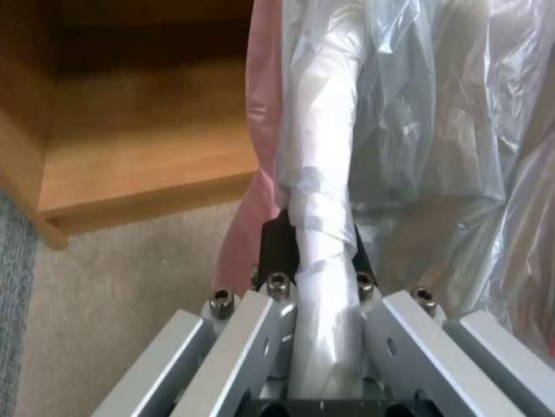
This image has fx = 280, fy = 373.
Q: From this vantage point, how far off is pixel x=87, y=69?
A: 0.459 meters
Q: Pick the nearer of pixel x=278, y=292 and pixel x=125, y=227.
A: pixel x=278, y=292
Q: Please compute the straight-line distance between pixel x=87, y=69 and pixel x=125, y=227.
A: 0.208 meters
Q: What's the depth to pixel x=126, y=131?
A: 0.415 meters
Q: How far is pixel x=156, y=212 from me, looking through this camera?
A: 0.432 meters
Q: I'd like the distance from the camera to pixel x=135, y=233.
A: 0.426 meters
Q: Please report the distance between the lens and pixel x=43, y=333.
A: 0.356 meters
Q: How much is the distance from pixel x=126, y=131 to pixel x=135, y=233?
A: 0.113 meters
